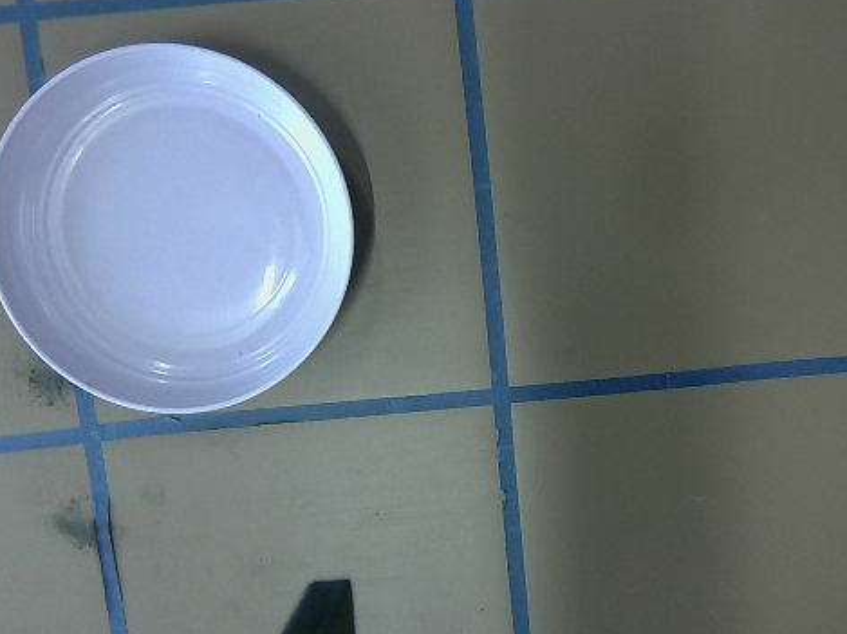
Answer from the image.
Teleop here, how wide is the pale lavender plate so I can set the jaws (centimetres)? ~20.0 centimetres
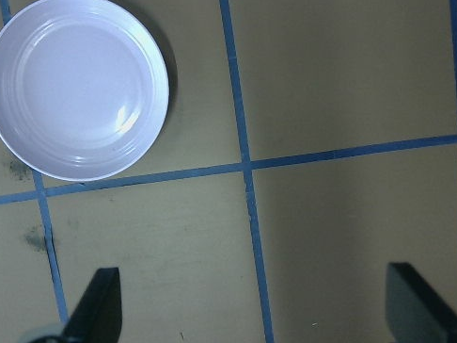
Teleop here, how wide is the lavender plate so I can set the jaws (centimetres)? ~20.0 centimetres
